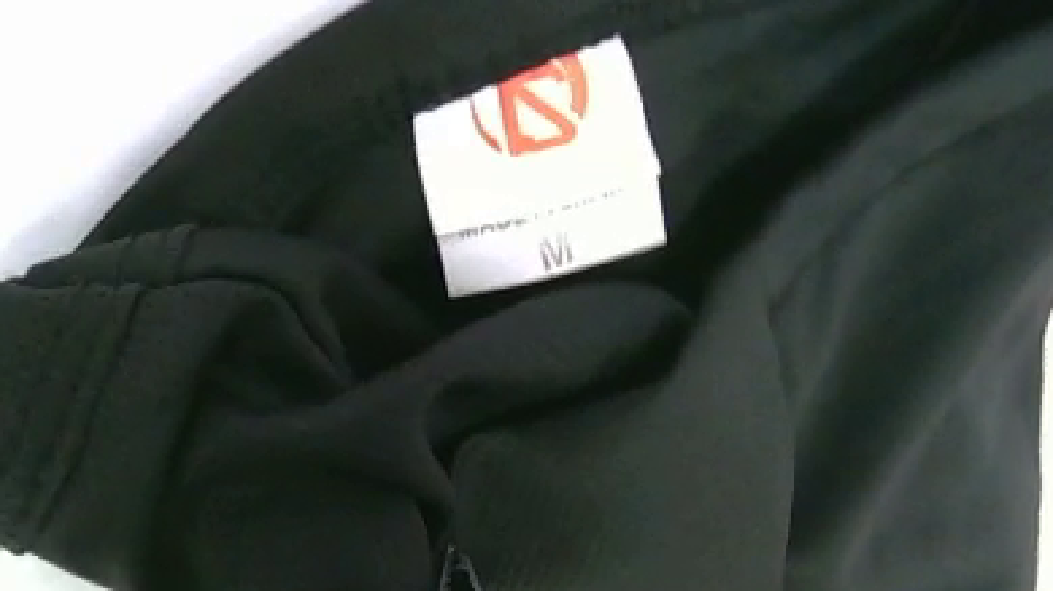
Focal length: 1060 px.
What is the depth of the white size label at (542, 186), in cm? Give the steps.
True span: about 2.5 cm
Edge pixels: (512, 76), (566, 273)
Span in pixels = sqrt((566 - 512)^2 + (273 - 76)^2) = 204 px
Distance = focal length * true span / span in pixels = 1060 * 2.5 / 204 = 13.0 cm
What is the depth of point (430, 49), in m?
0.122
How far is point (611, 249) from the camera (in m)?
0.140
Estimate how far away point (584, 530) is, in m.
0.145
